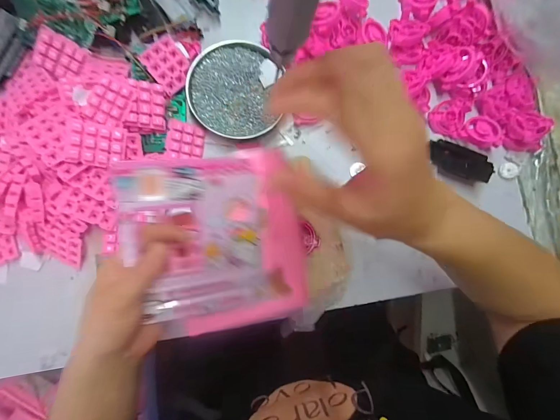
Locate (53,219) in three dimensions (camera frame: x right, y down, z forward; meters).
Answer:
(-0.275, 0.012, 0.351)

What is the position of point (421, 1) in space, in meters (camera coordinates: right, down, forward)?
(0.208, -0.306, 0.423)

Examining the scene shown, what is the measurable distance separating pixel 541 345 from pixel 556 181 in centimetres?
27.3

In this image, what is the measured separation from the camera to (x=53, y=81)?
0.365 meters

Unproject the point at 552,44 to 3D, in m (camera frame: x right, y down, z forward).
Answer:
(0.381, -0.231, 0.404)

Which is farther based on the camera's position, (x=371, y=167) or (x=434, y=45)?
(x=434, y=45)

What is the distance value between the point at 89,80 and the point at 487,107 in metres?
0.538

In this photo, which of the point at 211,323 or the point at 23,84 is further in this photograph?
the point at 23,84

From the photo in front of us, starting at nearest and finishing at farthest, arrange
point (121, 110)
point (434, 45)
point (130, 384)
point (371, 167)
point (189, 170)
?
point (371, 167), point (189, 170), point (130, 384), point (121, 110), point (434, 45)

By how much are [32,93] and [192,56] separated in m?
0.200

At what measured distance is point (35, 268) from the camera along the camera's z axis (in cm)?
37.5

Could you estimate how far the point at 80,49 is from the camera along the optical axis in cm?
37.0

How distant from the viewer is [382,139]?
5.93 inches

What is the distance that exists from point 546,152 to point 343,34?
342 millimetres

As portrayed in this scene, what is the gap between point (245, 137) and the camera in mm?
396

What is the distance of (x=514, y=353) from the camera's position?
28.0cm

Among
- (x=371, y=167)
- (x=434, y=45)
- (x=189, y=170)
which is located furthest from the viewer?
(x=434, y=45)

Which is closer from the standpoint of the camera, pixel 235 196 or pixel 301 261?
pixel 235 196

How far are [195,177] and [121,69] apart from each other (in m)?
0.249

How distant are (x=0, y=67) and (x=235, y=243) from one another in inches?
15.61

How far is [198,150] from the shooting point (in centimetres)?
39.9

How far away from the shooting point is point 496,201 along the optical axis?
424 millimetres

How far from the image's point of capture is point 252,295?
0.279 meters
